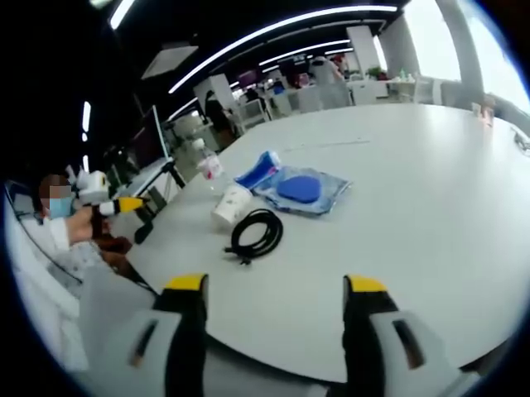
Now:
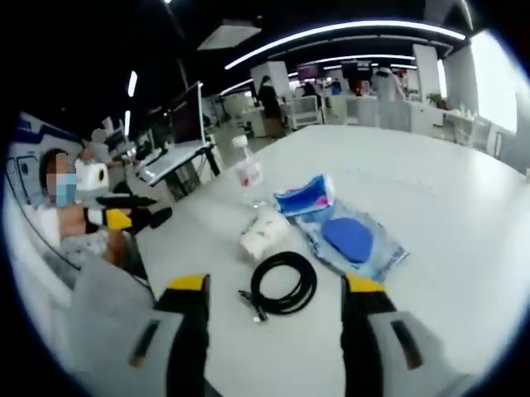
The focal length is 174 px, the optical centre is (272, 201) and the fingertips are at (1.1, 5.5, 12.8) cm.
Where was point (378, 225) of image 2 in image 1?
[322, 173]
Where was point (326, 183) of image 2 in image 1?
[272, 156]
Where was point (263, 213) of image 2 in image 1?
[227, 189]
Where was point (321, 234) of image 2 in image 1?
[277, 193]
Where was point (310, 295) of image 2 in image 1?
[279, 235]
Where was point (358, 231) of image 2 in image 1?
[307, 182]
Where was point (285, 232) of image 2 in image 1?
[248, 199]
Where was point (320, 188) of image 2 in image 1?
[269, 162]
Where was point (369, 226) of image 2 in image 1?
[315, 176]
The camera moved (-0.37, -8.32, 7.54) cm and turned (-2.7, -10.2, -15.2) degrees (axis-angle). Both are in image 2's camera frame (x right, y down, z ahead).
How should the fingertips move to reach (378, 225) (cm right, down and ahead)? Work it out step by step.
Same point in image 1: (322, 173)
Lens distortion: too large to triangulate
Estimated depth ≈ 27.3 cm
Right of the camera ≈ 19.4 cm
Down from the camera ≈ 4.5 cm
From the fingertips = (right, down, depth) - fingertips = (19.4, 4.5, 27.3) - (1.1, 5.5, 12.8) = (18.3, -1.0, 14.5) cm
Between the fingers? no
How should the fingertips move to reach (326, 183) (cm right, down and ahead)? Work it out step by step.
Same point in image 1: (272, 156)
Lens distortion: small
Corrected for the turn = (272, 156) rotated by (2.7, 10.2, 15.2) degrees = (317, 152)
Parallax in y = 152 - 183 = -31 px
Pixels from centre = 152 - 201 = -49 px
Depth = (focal length · move down - pixels from centre · move ahead) / parallax = (174 · (-8.32) - (-49) · 7.54) / (-31) = (-1447.68 - (-369.46)) / (-31) = -1078.22 / (-31) = 34.8 cm
Right of the camera ≈ 11.2 cm
Down from the camera ≈ -3.7 cm
From the fingertips = (right, down, depth) - fingertips = (11.2, -3.7, 34.8) - (1.1, 5.5, 12.8) = (10.1, -9.2, 22.0) cm
Between the fingers? no
